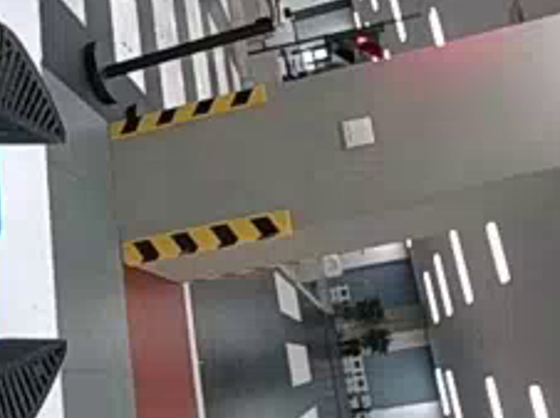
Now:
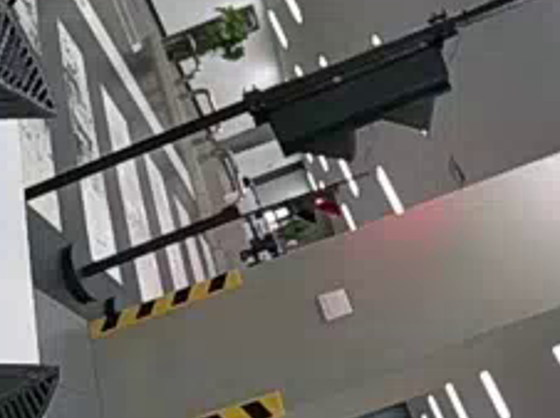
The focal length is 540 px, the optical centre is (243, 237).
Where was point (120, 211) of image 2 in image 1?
[148, 16]
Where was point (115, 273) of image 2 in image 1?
[138, 78]
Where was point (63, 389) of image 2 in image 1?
[80, 182]
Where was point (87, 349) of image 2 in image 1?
[106, 151]
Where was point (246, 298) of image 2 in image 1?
[268, 115]
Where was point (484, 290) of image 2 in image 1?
[515, 135]
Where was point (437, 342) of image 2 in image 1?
[454, 181]
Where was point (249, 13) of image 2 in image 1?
out of view
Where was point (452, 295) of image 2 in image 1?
[480, 137]
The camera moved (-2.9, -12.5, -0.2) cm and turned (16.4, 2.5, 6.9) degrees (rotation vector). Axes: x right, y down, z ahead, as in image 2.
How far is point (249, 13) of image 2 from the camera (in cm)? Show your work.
Same point in image 1: out of view, so can't triangulate
Depth by eye ≈ 728.3 cm
